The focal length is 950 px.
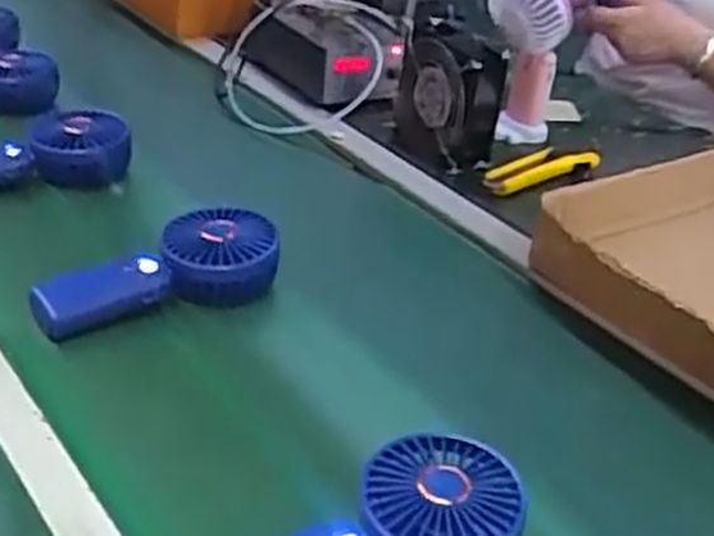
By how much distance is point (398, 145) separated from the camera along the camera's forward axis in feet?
3.244

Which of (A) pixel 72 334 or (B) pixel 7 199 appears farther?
(B) pixel 7 199

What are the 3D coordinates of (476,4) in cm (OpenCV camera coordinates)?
(13.9, -30.6, 110.0)

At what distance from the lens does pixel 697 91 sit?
118.0cm

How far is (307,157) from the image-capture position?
95.7 cm

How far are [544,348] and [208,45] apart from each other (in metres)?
0.618

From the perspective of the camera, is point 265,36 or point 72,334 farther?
point 265,36

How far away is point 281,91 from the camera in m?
1.061

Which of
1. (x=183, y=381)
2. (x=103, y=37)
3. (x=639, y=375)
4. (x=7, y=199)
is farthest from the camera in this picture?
(x=103, y=37)

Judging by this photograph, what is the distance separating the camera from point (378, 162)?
95.0 cm

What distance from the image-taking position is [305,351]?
2.148ft

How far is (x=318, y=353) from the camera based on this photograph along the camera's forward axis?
2.158 ft

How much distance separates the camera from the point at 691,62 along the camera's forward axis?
115.5 cm

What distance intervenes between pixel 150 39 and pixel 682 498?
0.840 metres

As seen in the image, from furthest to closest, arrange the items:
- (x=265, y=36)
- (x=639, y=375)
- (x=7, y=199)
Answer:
1. (x=265, y=36)
2. (x=7, y=199)
3. (x=639, y=375)

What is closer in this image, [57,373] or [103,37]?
[57,373]

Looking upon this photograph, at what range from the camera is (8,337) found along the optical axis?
64.1 centimetres

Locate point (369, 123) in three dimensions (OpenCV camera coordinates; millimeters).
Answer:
(14, -156, 1026)

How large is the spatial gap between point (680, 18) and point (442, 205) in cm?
47.1

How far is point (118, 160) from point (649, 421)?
48.6 cm

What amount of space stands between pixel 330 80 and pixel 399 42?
3.44 inches

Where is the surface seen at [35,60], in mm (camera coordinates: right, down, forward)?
(-316, -204, 927)

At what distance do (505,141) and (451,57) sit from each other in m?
0.161
